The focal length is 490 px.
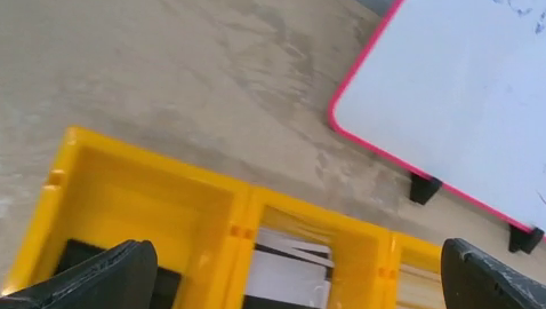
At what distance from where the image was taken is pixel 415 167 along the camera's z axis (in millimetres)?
475

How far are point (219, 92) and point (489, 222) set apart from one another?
0.332 metres

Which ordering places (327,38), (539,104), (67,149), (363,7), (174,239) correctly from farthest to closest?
1. (363,7)
2. (327,38)
3. (539,104)
4. (174,239)
5. (67,149)

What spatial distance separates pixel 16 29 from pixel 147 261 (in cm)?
30.9

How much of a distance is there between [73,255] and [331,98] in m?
0.269

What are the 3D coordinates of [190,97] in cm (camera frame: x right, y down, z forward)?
(-6.9, -4.7, 42.5)

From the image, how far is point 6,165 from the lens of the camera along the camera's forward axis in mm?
354

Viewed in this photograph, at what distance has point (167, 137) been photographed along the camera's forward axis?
1.334 ft

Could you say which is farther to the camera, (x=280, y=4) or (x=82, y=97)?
(x=280, y=4)

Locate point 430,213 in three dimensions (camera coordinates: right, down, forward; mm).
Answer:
(165, 62, 500)

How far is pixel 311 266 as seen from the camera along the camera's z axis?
1.337ft

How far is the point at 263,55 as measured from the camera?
46.8cm

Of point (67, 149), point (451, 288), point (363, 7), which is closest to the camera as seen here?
point (451, 288)

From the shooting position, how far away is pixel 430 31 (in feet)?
1.354

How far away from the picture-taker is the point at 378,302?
1.168 feet

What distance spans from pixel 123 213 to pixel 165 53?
0.141m

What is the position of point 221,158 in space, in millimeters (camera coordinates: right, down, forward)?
(-43, 4, 421)

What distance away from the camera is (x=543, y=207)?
19.79 inches

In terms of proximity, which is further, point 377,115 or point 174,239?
point 377,115

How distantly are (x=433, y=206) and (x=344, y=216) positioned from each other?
184 millimetres

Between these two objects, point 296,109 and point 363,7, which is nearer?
point 296,109

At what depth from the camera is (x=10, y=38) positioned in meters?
0.379

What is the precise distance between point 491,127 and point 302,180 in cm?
19.1
